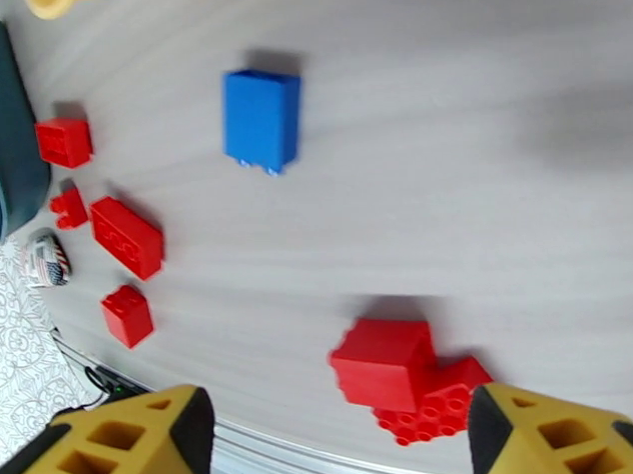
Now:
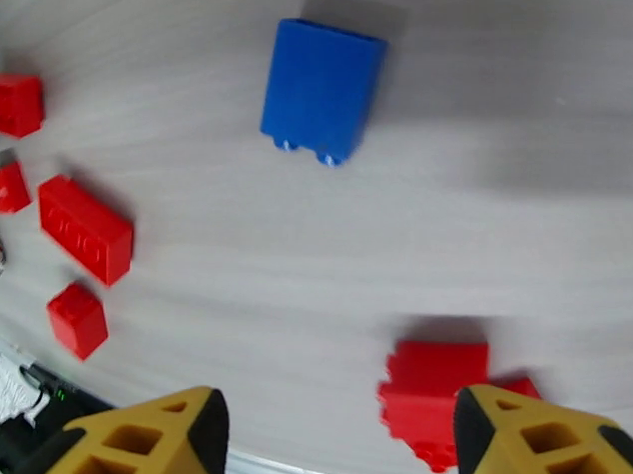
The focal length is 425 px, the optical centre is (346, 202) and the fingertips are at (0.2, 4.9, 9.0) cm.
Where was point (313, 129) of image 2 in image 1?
[257, 149]
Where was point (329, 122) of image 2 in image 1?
[265, 143]
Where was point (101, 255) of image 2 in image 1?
[137, 256]
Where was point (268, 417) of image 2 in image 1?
[276, 394]
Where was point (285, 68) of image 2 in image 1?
[232, 107]
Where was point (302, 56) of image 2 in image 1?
[241, 97]
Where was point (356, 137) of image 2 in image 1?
[285, 153]
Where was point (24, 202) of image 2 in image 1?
[82, 220]
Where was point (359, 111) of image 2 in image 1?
[281, 134]
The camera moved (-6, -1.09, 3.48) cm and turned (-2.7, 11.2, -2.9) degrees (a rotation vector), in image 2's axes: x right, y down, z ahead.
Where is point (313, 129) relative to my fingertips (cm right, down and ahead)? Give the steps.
In image 1: (257, 149)
Lens distortion: small
Corrected for the turn = (257, 149) rotated by (2.7, -11.2, 2.9) degrees = (168, 117)
Disparity in x = 168 - 313 = -145 px
Pixels from centre = 168 - 346 = -178 px
Depth = (focal length × move right - pixels from centre × move ahead) / disparity = (425 × (-6) - (-178) × 3.48) / (-145) = (-2550 - (-619.44)) / (-145) = -1930.56 / (-145) = 13.3 cm
Right of the camera = (x - centre x) × depth / focal length = (313 - 346) × 13.3 / 425 = -1.0 cm
Down from the camera = (y - centre y) × depth / focal length = (129 - 202) × 13.3 / 425 = -2.3 cm
Offset = (right, down, depth) - fingertips = (-1.0, -2.3, 13.3) - (0.2, 4.9, 9.0) = (-1.2, -7.2, 4.3) cm
Would the fingertips close on that exact spot? no
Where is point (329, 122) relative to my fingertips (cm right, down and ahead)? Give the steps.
In image 1: (265, 143)
Lens distortion: small
Corrected for the turn = (265, 143) rotated by (2.7, -11.2, 2.9) degrees = (177, 112)
Disparity in x = 177 - 329 = -152 px
Pixels from centre = 177 - 346 = -169 px
Depth = (focal length × move right - pixels from centre × move ahead) / disparity = (425 × (-6) - (-169) × 3.48) / (-152) = (-2550 - (-588.12)) / (-152) = -1961.88 / (-152) = 12.9 cm
Right of the camera = (x - centre x) × depth / focal length = (329 - 346) × 12.9 / 425 = -0.5 cm
Down from the camera = (y - centre y) × depth / focal length = (122 - 202) × 12.9 / 425 = -2.4 cm
Offset = (right, down, depth) - fingertips = (-0.5, -2.4, 12.9) - (0.2, 4.9, 9.0) = (-0.7, -7.3, 3.9) cm
Would the fingertips close on that exact spot? no
